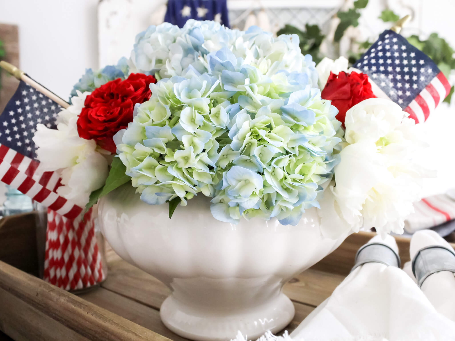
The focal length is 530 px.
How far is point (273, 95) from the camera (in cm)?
47.0
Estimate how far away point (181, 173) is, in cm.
45.9
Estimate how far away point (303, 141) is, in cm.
45.2
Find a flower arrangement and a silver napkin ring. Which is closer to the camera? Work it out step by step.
Flower arrangement: pixel (238, 131), depth ~ 45.3 cm
Silver napkin ring: pixel (376, 255), depth ~ 60.6 cm
Depths: 45.3 < 60.6
Answer: flower arrangement
